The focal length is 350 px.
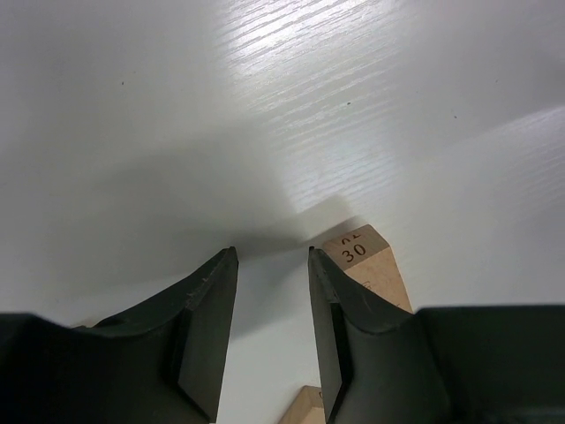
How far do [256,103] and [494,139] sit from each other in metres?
0.111

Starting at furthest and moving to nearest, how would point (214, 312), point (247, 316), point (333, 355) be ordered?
point (247, 316), point (214, 312), point (333, 355)

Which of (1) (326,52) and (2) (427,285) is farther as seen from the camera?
(2) (427,285)

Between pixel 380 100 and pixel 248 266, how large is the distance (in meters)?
0.089

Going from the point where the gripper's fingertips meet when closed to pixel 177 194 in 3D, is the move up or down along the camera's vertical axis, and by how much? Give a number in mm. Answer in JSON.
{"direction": "up", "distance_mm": 25}

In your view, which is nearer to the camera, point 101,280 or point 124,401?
point 124,401

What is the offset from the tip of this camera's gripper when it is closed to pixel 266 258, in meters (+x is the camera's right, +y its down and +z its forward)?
(-0.002, 0.002, 0.006)

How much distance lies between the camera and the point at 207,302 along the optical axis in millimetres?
95

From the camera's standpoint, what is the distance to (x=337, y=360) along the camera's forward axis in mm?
69

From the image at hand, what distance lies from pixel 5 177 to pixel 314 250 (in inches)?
4.44

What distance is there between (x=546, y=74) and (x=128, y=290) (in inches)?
7.96

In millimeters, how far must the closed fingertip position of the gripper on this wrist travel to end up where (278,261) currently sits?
9

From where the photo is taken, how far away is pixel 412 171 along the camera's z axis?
0.505 ft

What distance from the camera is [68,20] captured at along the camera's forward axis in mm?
102

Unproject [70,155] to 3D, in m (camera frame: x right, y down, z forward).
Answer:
(-0.074, -0.020, 0.117)

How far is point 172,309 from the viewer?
0.082m

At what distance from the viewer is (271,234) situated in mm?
150

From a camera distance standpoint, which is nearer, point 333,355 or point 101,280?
point 333,355

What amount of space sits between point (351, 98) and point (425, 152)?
1.73 inches

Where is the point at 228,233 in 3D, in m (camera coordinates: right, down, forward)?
(-0.024, 0.009, 0.145)

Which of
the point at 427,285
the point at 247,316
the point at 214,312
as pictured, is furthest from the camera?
the point at 427,285

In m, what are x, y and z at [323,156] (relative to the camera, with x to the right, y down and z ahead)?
(0.015, -0.023, 0.141)

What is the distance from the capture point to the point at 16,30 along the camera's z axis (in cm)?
10.0

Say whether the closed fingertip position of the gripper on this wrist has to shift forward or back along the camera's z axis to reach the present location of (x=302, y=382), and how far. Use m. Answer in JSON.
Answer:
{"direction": "forward", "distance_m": 0.048}

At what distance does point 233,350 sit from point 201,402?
86mm

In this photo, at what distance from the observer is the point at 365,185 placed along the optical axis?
5.94 inches

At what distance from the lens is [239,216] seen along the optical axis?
143 millimetres
